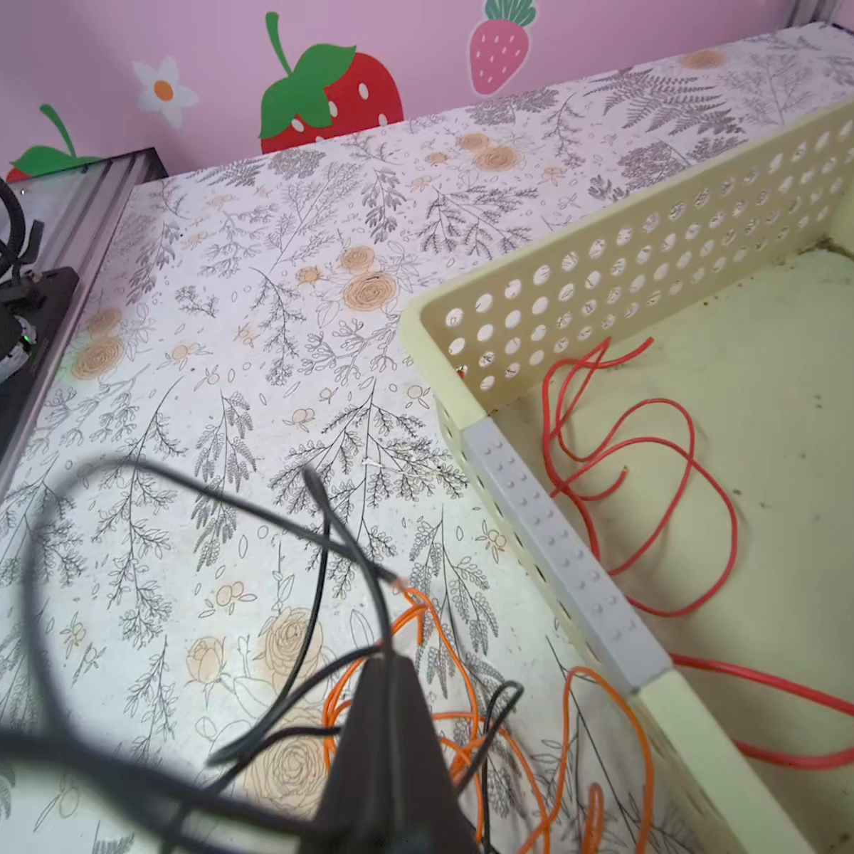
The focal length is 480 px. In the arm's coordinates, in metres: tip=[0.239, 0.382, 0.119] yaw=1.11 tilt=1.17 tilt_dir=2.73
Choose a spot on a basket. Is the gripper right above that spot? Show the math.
Basket: pixel (802, 351)
Where the gripper would land: (419, 759)
Offset right in the picture ~ 0.208 m
Offset up in the picture ~ 0.158 m
Picture right, in the arm's axes = (cos(yaw), sin(yaw)) = (cos(1.11), sin(1.11)) = (0.445, 0.896)
Picture up, in the arm's axes = (-sin(yaw), cos(yaw)) = (-0.896, 0.445)
Move = offset right * picture right + offset up * picture up = 0.208 * (0.445, 0.896) + 0.158 * (-0.896, 0.445) = (-0.049, 0.257) m
Goal = tip + move = (0.239, 0.382) + (-0.049, 0.257) = (0.190, 0.639) m
Length of the move = sqrt((-0.049)**2 + 0.257**2) = 0.262 m
Lined up (within 0.02 m)? 0.262 >= 0.02, so no
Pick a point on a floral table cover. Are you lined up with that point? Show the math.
Floral table cover: pixel (237, 368)
Where the gripper would land: (419, 759)
Offset right in the picture ~ -0.109 m
Offset up in the picture ~ 0.204 m
Picture right, in the arm's axes = (cos(yaw), sin(yaw)) = (cos(1.11), sin(1.11)) = (0.445, 0.896)
Picture up, in the arm's axes = (-sin(yaw), cos(yaw)) = (-0.896, 0.445)
Move = offset right * picture right + offset up * picture up = -0.109 * (0.445, 0.896) + 0.204 * (-0.896, 0.445) = (-0.231, -0.007) m
Goal = tip + move = (0.239, 0.382) + (-0.231, -0.007) = (0.008, 0.375) m
Length of the move = sqrt((-0.231)**2 + (-0.007)**2) = 0.231 m
Lined up (within 0.02 m)? 0.231 >= 0.02, so no
